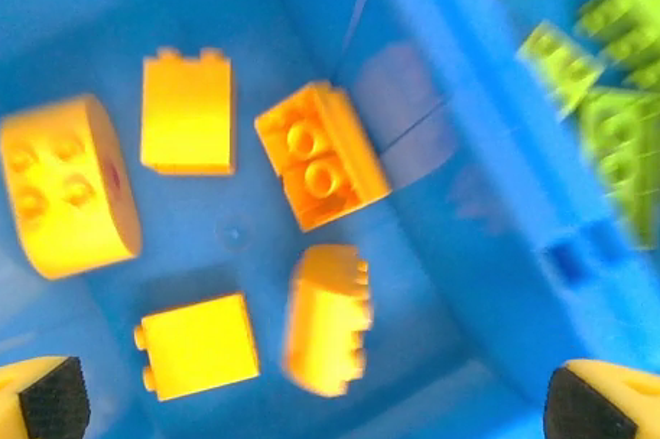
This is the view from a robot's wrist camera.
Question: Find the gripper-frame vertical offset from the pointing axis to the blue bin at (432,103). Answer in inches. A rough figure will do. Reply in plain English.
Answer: The up/down move of the end effector in its own frame that lines it up with the blue bin at (432,103) is 1 inch up.

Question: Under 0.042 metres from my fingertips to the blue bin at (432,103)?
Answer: no

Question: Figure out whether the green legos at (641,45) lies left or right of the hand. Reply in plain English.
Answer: Relative to my fingers, the green legos at (641,45) is on my right.

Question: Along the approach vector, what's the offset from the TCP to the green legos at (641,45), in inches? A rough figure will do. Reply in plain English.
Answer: The approach-axis offset between the TCP and the green legos at (641,45) is 6 inches.

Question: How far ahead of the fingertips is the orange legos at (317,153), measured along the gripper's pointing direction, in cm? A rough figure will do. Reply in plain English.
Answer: Ignoring sideways offset, the orange legos at (317,153) is ahead of the fingertips along the tool axis by 13 centimetres.

